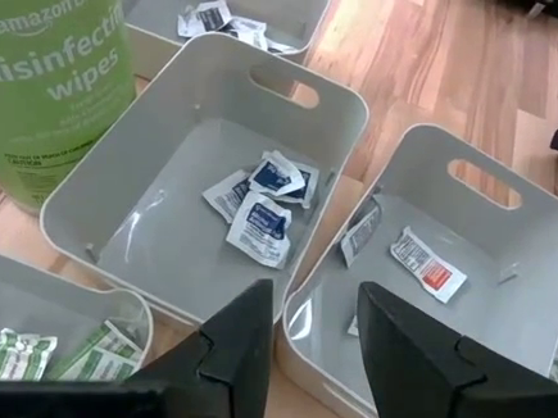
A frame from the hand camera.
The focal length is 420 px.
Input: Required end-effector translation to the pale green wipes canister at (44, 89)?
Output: left: 126 mm, then up: 53 mm, then forward: 113 mm
